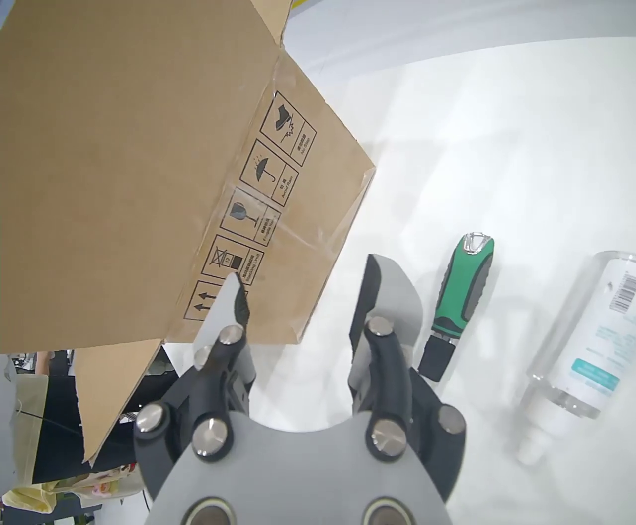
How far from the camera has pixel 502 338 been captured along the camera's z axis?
0.18 meters

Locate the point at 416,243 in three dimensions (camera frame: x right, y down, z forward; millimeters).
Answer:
(104, -16, 234)

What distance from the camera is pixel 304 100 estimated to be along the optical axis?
190 mm

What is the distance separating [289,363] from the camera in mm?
299

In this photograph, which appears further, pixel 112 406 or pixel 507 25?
pixel 507 25

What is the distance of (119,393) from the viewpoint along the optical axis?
0.638 ft

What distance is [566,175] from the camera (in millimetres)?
168

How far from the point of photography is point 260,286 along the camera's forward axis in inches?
9.02

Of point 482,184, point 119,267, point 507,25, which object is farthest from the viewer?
point 507,25

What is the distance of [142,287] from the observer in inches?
6.25

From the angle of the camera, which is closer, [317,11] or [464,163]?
[464,163]

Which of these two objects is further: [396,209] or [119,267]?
[396,209]

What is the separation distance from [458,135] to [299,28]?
7.773 ft

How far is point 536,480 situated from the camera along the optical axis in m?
0.14

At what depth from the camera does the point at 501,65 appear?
0.21 metres

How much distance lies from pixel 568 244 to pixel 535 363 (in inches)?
3.50

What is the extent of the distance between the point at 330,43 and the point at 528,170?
1876 mm

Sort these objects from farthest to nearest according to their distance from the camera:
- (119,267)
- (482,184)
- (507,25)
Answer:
(507,25) > (482,184) > (119,267)

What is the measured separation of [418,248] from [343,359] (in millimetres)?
138

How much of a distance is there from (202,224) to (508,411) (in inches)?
10.13

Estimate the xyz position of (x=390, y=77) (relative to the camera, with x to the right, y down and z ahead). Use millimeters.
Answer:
(106, -240, 301)

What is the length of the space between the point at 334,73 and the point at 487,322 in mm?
1668

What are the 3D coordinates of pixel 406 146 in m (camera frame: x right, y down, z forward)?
(0.108, -0.128, 0.264)
